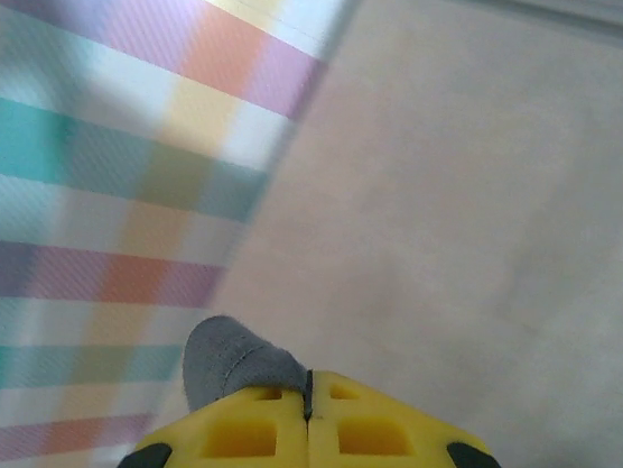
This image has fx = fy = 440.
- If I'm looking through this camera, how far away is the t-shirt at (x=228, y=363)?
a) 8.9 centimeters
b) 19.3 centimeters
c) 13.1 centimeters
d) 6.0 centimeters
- a) 8.9 centimeters
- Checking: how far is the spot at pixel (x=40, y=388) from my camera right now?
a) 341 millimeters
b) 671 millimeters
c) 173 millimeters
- b) 671 millimeters
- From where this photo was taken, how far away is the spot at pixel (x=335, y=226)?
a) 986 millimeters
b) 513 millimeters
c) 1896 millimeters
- b) 513 millimeters
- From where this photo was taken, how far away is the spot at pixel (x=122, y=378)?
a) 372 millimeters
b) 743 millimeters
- b) 743 millimeters
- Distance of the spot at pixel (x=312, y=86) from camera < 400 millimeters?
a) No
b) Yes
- a) No
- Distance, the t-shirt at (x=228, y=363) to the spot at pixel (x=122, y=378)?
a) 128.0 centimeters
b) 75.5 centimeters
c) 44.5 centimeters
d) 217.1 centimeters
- b) 75.5 centimeters
